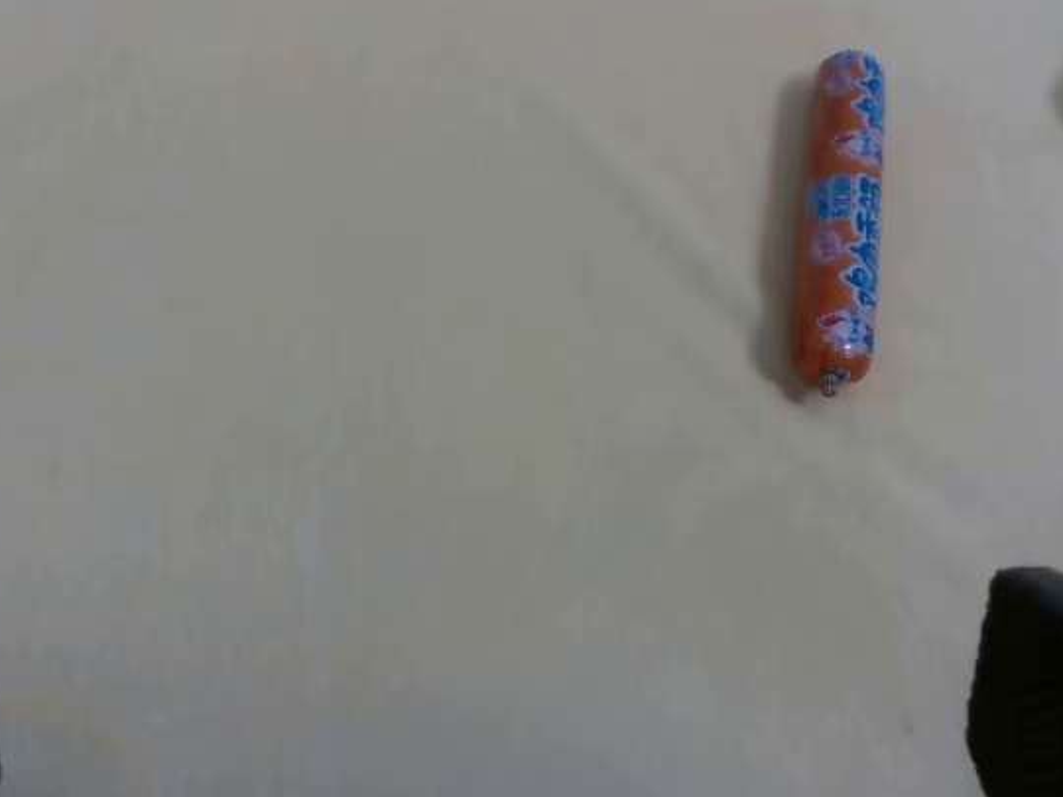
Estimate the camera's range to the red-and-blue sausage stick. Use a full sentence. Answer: From the look of it, the red-and-blue sausage stick is 43.6 centimeters from the camera.
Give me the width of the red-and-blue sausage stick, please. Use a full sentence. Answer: For the red-and-blue sausage stick, the width is 2.7 centimeters.
